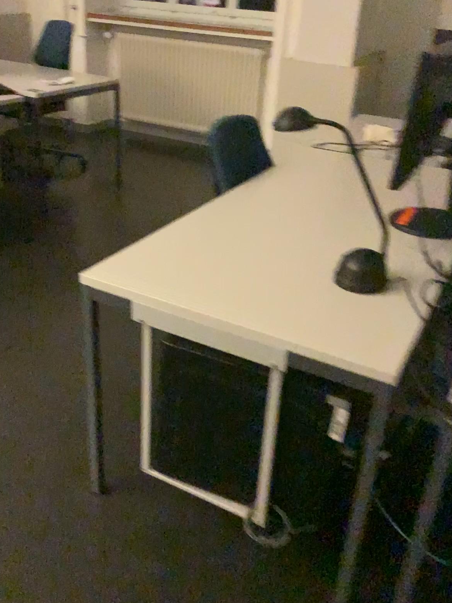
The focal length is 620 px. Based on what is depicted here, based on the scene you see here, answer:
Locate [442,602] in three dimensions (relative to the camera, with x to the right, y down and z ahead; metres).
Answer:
(0.55, 0.77, 1.63)

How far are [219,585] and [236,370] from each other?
0.59 metres

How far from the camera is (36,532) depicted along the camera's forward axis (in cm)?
172

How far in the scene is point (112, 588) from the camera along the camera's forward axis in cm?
159

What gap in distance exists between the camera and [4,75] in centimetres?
414

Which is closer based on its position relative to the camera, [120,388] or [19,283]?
[120,388]

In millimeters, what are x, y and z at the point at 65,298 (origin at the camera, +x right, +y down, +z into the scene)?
(-754, -15, 2879)

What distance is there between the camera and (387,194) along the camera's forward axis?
91.1 inches

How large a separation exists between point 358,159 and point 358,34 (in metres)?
1.94

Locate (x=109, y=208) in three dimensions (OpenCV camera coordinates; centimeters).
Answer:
(-76, -60, 396)

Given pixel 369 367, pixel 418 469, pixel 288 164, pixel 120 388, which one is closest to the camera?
pixel 369 367

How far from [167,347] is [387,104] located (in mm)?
3359

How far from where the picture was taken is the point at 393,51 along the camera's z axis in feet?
13.6

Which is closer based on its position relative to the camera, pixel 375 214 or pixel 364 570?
pixel 375 214

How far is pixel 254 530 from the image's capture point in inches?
68.3

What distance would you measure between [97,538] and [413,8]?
12.5ft

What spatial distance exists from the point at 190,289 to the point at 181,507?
72cm

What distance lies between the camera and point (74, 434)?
82.5 inches

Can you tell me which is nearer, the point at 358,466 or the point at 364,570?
the point at 358,466

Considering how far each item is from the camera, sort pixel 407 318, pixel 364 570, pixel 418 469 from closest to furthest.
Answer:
pixel 407 318 < pixel 364 570 < pixel 418 469

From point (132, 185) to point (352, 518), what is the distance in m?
3.18

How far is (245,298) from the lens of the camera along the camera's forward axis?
1464mm

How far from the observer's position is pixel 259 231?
1.83m
